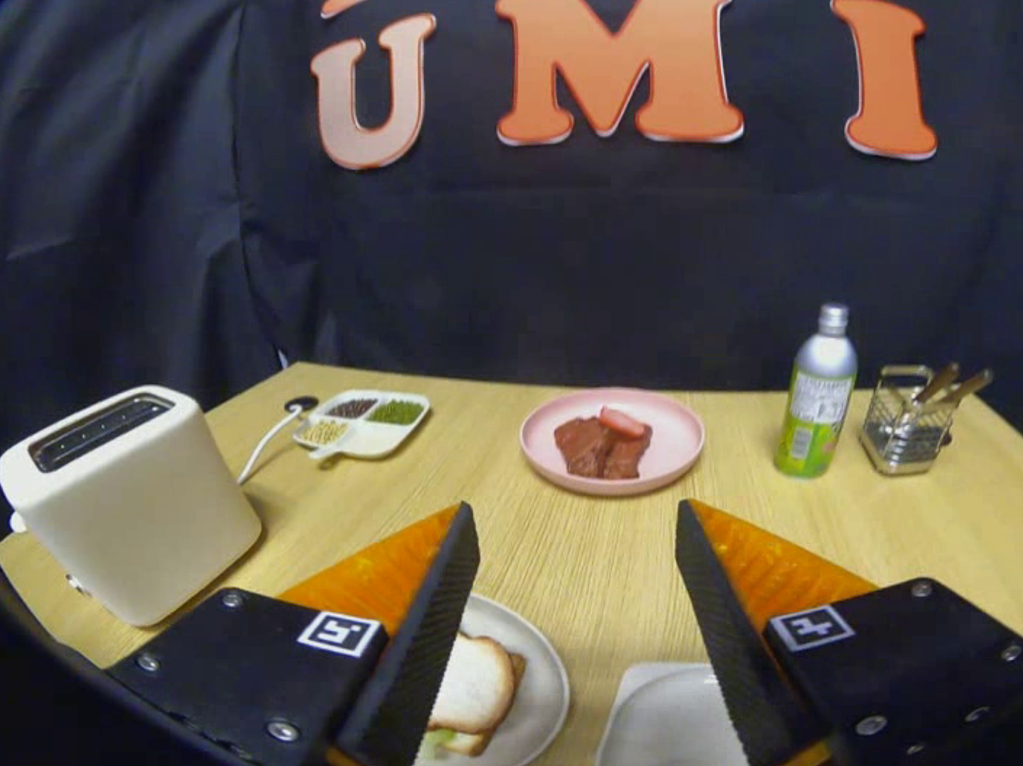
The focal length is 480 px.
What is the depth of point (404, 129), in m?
0.753
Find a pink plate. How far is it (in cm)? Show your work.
Pixel: (676, 441)
Endpoints: (521, 441), (703, 441)
Apparent span = 703 − 521 = 182 px
Physical span ≈ 20.6 cm
Distance from the camera = focal length × physical span / apparent span = 480 × 20.6 / 182 = 54.3 cm
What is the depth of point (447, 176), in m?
0.761
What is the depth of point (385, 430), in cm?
54.7
